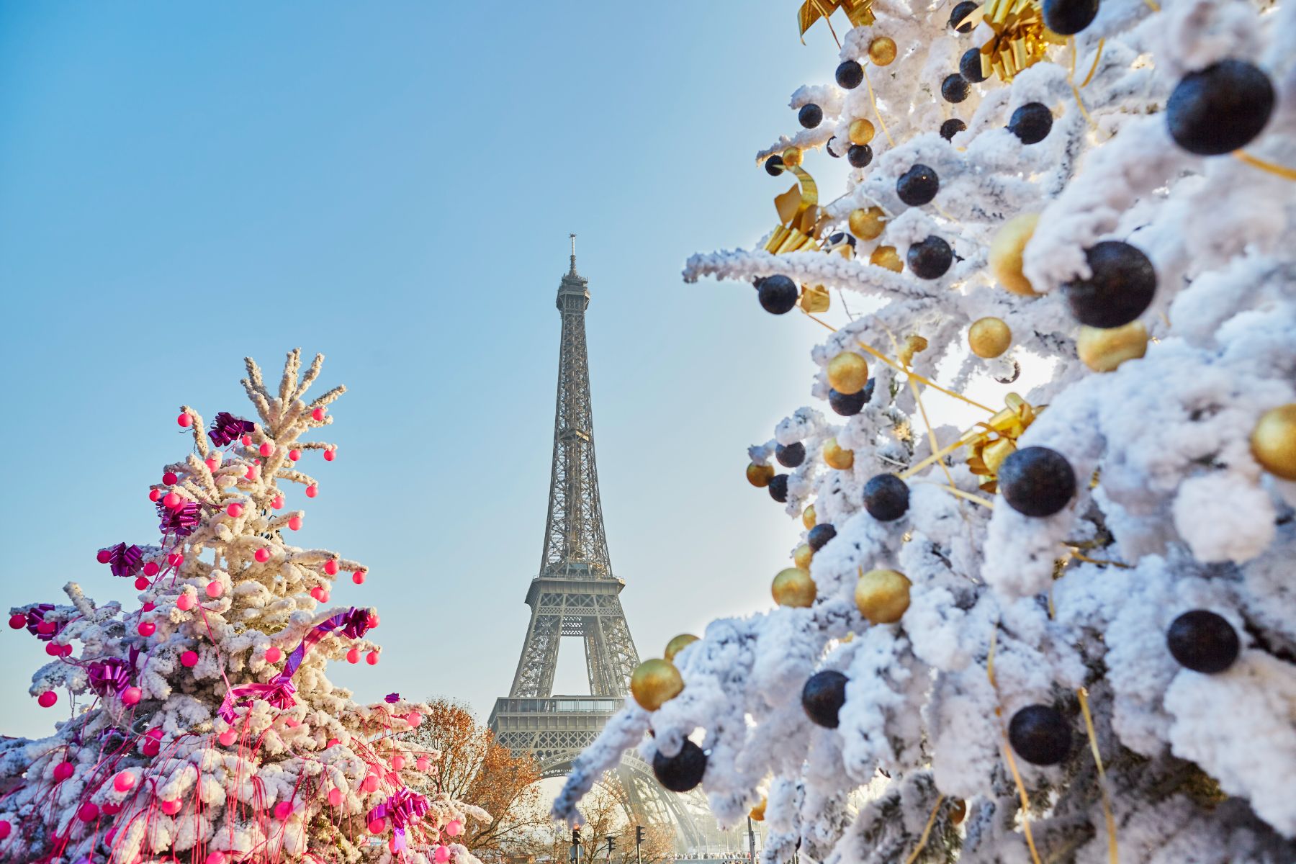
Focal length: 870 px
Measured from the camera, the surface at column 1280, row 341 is 0.89 m away.
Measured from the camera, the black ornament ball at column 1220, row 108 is 0.80 m away.
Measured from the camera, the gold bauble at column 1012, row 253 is 0.98 m away.
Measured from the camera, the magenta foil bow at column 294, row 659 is 2.52 m away.
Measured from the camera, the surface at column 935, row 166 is 1.33 m away.
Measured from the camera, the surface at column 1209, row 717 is 0.90 m away.
